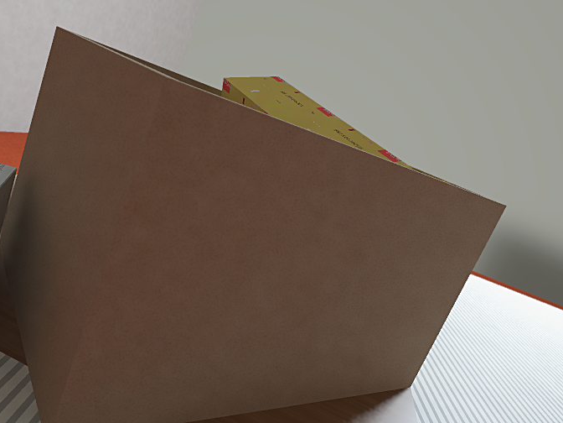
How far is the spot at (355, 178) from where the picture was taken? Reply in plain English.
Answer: From the viewpoint of this photo, the spot at (355, 178) is 32.0 cm away.
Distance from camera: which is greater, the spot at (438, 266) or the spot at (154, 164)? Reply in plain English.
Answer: Measured from the camera, the farther of the spot at (438, 266) and the spot at (154, 164) is the spot at (438, 266).
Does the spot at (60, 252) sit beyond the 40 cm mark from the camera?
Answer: No
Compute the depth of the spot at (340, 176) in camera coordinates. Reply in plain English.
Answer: The spot at (340, 176) is at a depth of 31.1 cm.
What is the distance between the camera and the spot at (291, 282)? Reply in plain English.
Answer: From the viewpoint of this photo, the spot at (291, 282) is 32.6 cm away.
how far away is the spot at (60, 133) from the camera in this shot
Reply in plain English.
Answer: The photo places the spot at (60, 133) at a depth of 33.7 cm.
